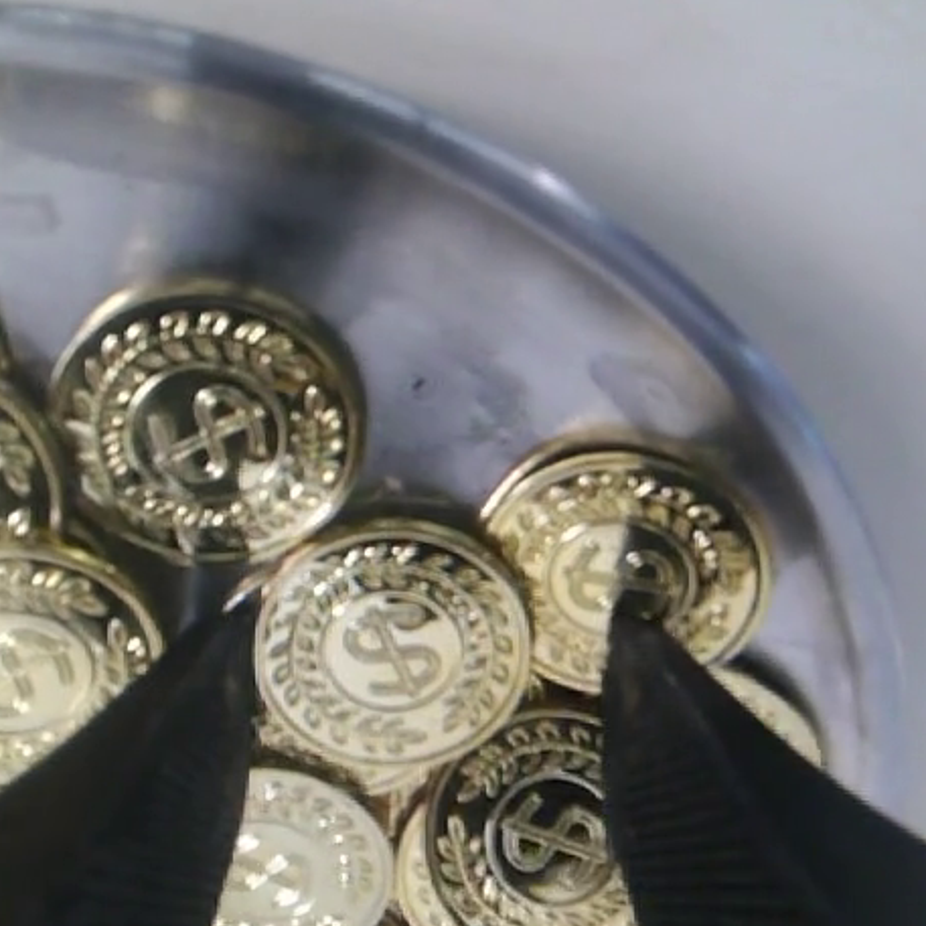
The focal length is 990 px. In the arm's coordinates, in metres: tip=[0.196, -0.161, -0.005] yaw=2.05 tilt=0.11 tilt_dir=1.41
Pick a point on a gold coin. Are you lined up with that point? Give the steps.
Gold coin: pixel (209, 404)
Going straight down, the gripper lands at: (439, 678)
Error right in the picture ≈ -0.025 m
Error up in the picture ≈ 0.036 m
Picture right, in the arm's axes = (cos(yaw), sin(yaw)) = (cos(2.05), sin(2.05)) = (-0.461, 0.887)
Picture up, in the arm's axes = (-sin(yaw), cos(yaw)) = (-0.887, -0.461)
Move = error right · picture right + error up · picture up = -0.025 · (-0.461, 0.887) + 0.036 · (-0.887, -0.461) = (-0.020, -0.039) m
Goal = tip + move = (0.196, -0.161) + (-0.020, -0.039) = (0.176, -0.200) m
Distance to move = √((-0.020)² + (-0.039)²) = 0.044 m
Lined up (within 0.02 m)? 0.044 ≥ 0.02, so no
